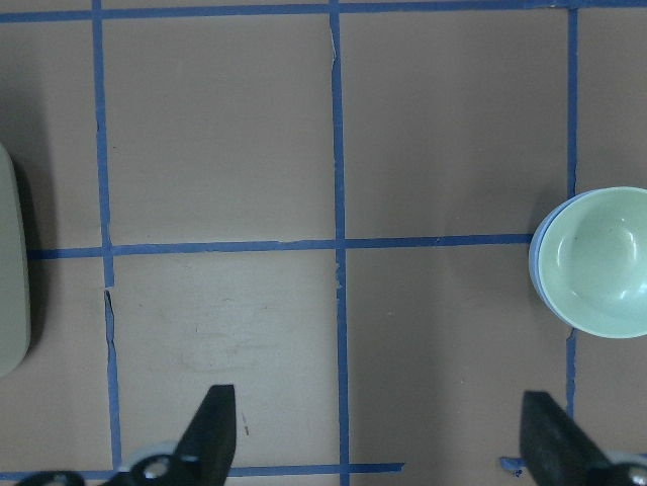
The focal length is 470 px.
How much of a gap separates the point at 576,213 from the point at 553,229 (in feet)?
0.096

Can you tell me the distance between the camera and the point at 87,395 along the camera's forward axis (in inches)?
19.43

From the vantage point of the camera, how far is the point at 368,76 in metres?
0.476

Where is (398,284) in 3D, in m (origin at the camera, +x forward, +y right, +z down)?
(0.488, 0.076, 0.041)

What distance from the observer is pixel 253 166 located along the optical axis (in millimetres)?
481

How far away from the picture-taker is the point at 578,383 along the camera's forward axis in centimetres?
49.6

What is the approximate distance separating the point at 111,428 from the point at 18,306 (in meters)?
0.158

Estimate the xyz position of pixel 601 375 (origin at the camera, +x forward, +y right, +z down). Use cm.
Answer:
(49.6, 29.2, 13.8)

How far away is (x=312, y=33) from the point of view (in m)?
0.473

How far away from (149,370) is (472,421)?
345mm

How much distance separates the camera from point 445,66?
47.6 cm

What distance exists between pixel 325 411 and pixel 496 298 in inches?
8.50

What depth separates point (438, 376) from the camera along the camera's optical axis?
49.4 cm

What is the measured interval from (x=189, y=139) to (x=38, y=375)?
294 millimetres

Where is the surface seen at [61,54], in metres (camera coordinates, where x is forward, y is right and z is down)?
(0.473, -0.268, -0.193)

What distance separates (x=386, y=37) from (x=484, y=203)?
19.5 centimetres

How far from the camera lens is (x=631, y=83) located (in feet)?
1.568

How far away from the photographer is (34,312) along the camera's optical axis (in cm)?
48.8
